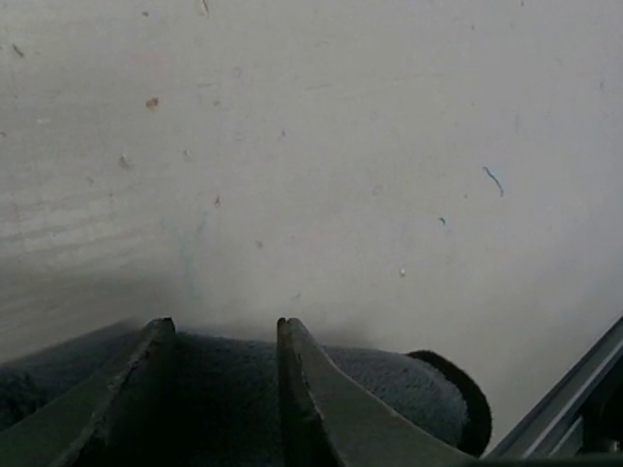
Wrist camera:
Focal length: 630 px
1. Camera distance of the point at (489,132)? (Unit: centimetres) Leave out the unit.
27.1
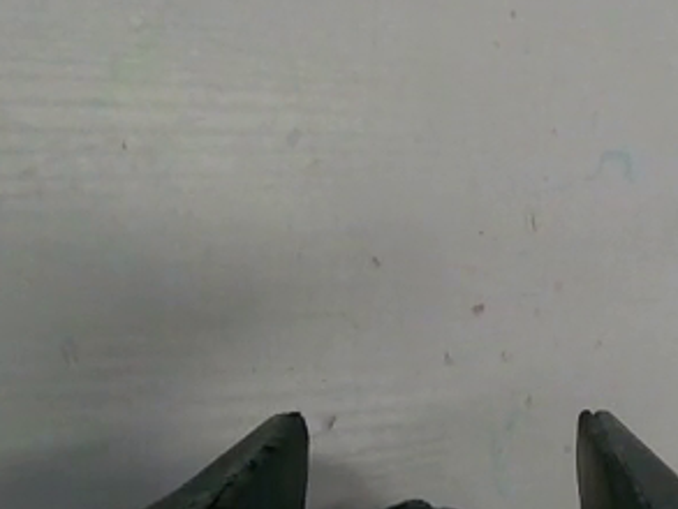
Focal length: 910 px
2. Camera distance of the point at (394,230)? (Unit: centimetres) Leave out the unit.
22.6
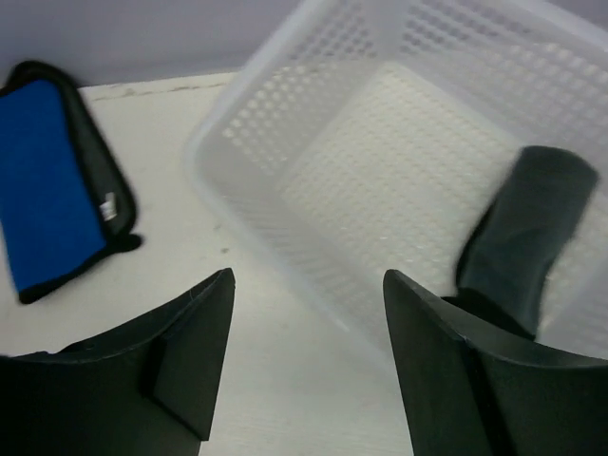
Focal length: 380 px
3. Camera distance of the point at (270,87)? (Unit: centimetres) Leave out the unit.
30.9
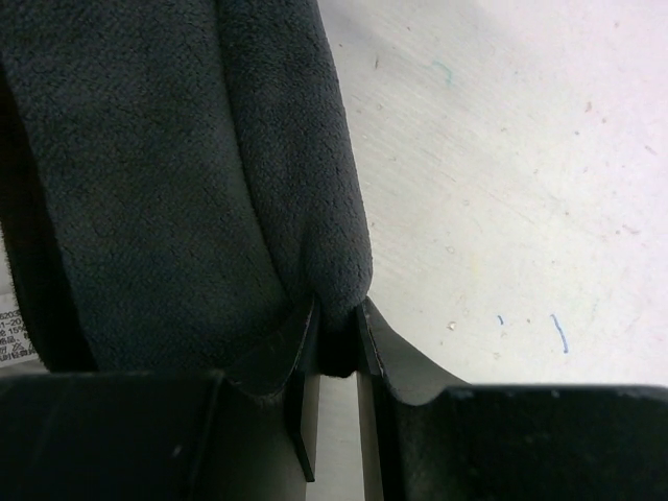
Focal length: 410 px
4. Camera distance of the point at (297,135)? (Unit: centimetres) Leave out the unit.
14.4
